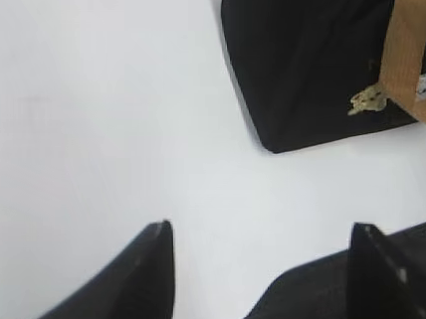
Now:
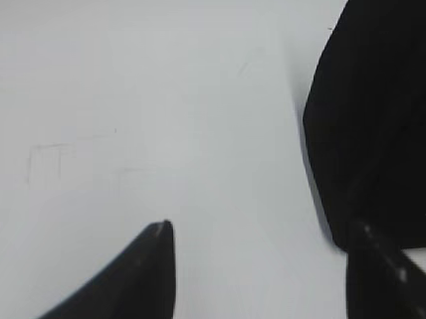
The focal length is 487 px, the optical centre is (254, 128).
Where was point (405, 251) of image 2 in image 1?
[330, 143]
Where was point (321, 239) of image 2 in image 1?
[250, 143]
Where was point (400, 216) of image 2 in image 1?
[324, 117]
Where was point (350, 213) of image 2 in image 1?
[276, 121]
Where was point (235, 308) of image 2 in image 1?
[173, 223]
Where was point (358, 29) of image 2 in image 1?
out of view
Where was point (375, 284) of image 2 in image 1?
on the gripper
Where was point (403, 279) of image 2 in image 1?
on the gripper
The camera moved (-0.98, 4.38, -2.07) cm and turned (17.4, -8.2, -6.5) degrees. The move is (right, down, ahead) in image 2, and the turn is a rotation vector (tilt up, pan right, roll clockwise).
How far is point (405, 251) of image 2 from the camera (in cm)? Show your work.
Match in image 1: (330, 143)
Lens distortion: small
Corrected for the turn = (330, 143) rotated by (-17.4, 8.2, 6.5) degrees = (400, 314)
Shift in y = 314 - 251 = 63 px
Pixels from centre = 314 - 128 = 186 px
Depth = (focal length * move down - pixels from centre * move ahead) / shift = (487 * 4.38 - 186 * (-2.07)) / 63 = (2133.06 - (-385.02)) / 63 = 2518.08 / 63 = 40.0 cm
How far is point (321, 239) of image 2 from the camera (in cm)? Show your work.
Match in image 1: (250, 143)
Lens distortion: small
Corrected for the turn = (250, 143) rotated by (-17.4, 8.2, 6.5) degrees = (312, 302)
Shift in y = 302 - 239 = 63 px
Pixels from centre = 302 - 128 = 174 px
Depth = (focal length * move down - pixels from centre * move ahead) / shift = (487 * 4.38 - 174 * (-2.07)) / 63 = (2133.06 - (-360.18)) / 63 = 2493.24 / 63 = 39.6 cm
